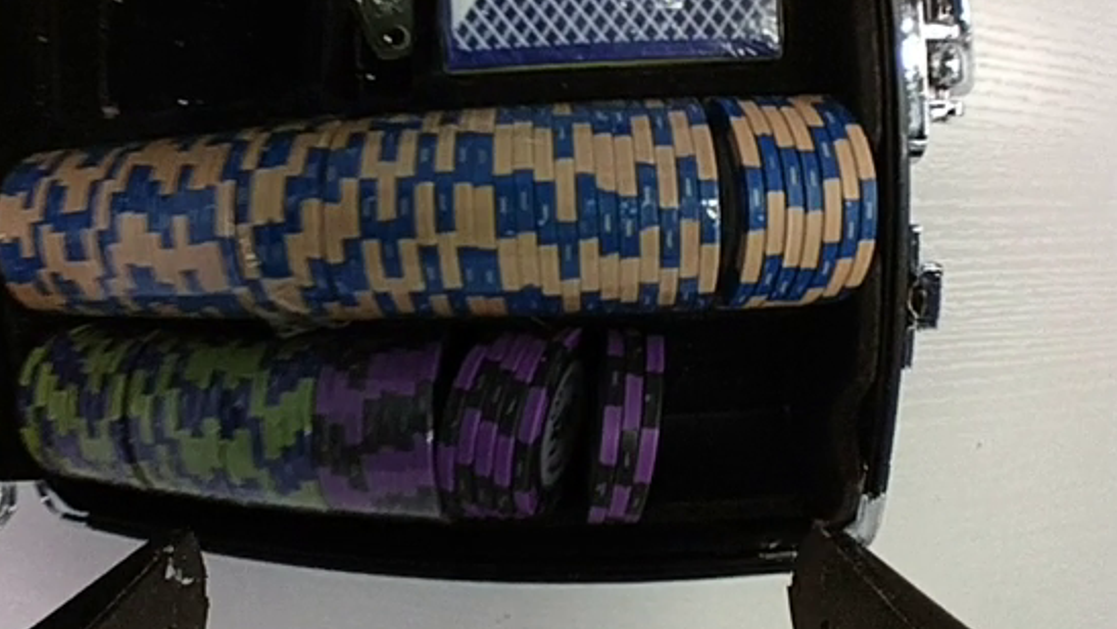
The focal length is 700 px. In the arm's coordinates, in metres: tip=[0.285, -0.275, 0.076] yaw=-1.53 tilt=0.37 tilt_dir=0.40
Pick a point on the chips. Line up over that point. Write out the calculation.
Chips: pixel (419, 235)
Where the gripper would land: (520, 496)
Offset right in the picture ≈ -0.017 m
Offset up in the picture ≈ 0.049 m
Picture right, in the arm's axes = (cos(yaw), sin(yaw)) = (cos(-1.53), sin(-1.53)) = (0.041, -0.999)
Picture up, in the arm's axes = (-sin(yaw), cos(yaw)) = (0.999, 0.041)
Move = offset right · picture right + offset up · picture up = -0.017 · (0.041, -0.999) + 0.049 · (0.999, 0.041) = (0.048, 0.019) m
Target = tip + move = (0.285, -0.275) + (0.048, 0.019) = (0.333, -0.256) m
Length of the move = √(0.048² + 0.019²) = 0.052 m
Lined up to begin with (within 0.02 m)? 0.052 ≥ 0.02, so no
